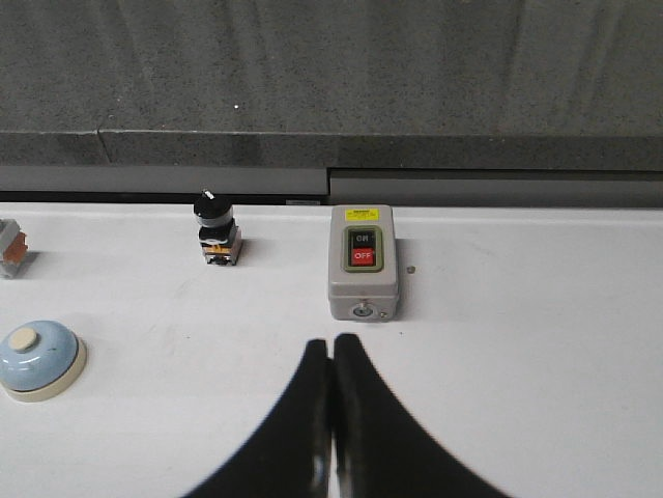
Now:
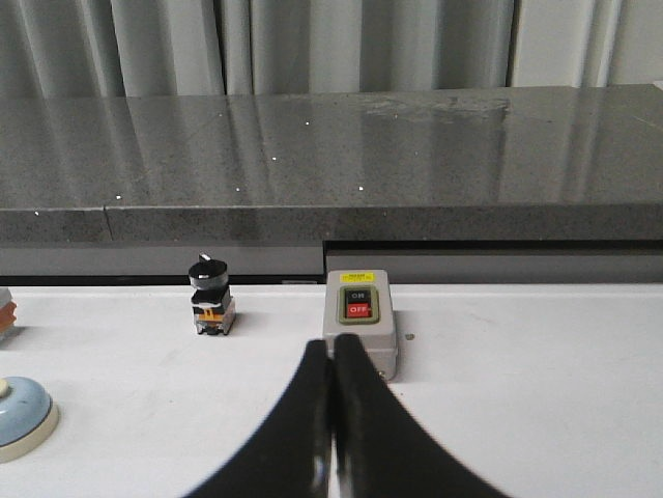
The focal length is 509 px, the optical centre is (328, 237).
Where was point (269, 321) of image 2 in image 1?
[276, 249]
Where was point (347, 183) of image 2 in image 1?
[352, 99]
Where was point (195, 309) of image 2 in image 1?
[202, 244]
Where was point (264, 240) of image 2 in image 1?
[267, 165]
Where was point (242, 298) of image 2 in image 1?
[247, 221]
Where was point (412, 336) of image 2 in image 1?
[413, 269]
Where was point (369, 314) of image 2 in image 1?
[373, 262]
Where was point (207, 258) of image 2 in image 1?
[211, 196]
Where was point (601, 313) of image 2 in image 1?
[598, 243]
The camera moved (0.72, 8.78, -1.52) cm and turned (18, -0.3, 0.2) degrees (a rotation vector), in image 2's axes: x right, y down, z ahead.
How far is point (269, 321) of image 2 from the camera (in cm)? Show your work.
In image 1: (276, 249)
Lens distortion: small
With the camera's turn undone = (276, 249) rotated by (-18, 0.3, -0.2) degrees = (276, 416)
Disparity in y = 416 - 321 = 95 px
Pixels from centre = 416 - 237 = 179 px
Depth = (focal length × move down - pixels from centre × move ahead) / disparity = (509 × 8.78 - 179 × (-1.52)) / 95 = (4469.02 - (-272.08)) / 95 = 4741.1 / 95 = 49.9 cm
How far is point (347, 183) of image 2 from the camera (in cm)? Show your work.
In image 1: (352, 99)
Lens distortion: small
With the camera's turn undone = (352, 99) rotated by (-18, 0.3, -0.2) degrees = (354, 262)
Disparity in y = 262 - 183 = 79 px
Pixels from centre = 262 - 237 = 25 px
Depth = (focal length × move down - pixels from centre × move ahead) / disparity = (509 × 8.78 - 25 × (-1.52)) / 79 = (4469.02 - (-38)) / 79 = 4507.02 / 79 = 57.1 cm
